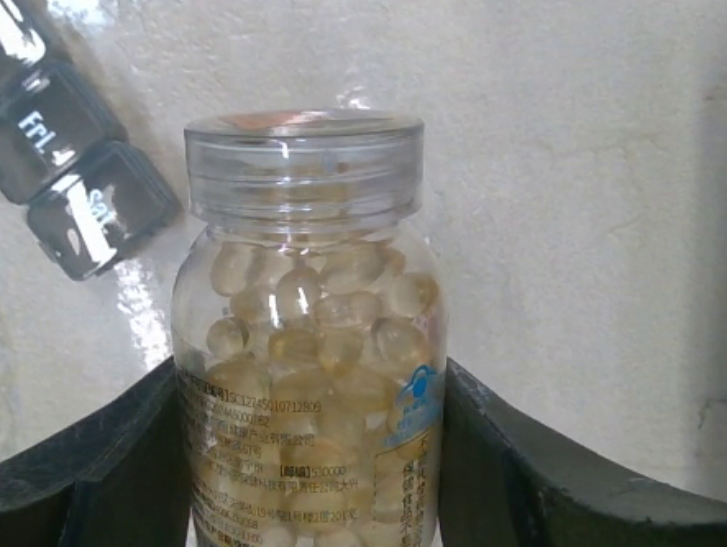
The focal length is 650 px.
From the look of it, the surface at (182, 96) is 20.6cm from the camera.
From the surface at (509, 307) to the surface at (251, 455) it is 13.8cm.
Taking depth into account, the surface at (699, 45) and the surface at (182, 96) are 16.7cm apart.
